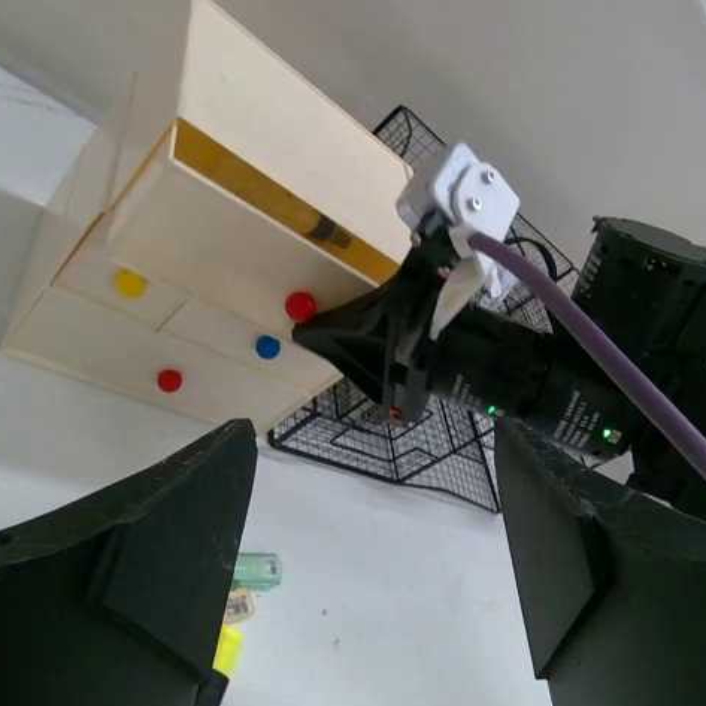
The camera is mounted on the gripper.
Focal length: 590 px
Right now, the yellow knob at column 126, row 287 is 30 centimeters from the gripper tips.
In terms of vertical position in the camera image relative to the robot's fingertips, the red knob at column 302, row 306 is further up.
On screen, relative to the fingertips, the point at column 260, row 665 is lower.
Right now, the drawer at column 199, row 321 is 31 centimeters from the gripper tips.
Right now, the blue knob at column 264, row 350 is 31 centimeters from the gripper tips.
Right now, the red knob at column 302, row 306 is 23 centimeters from the gripper tips.
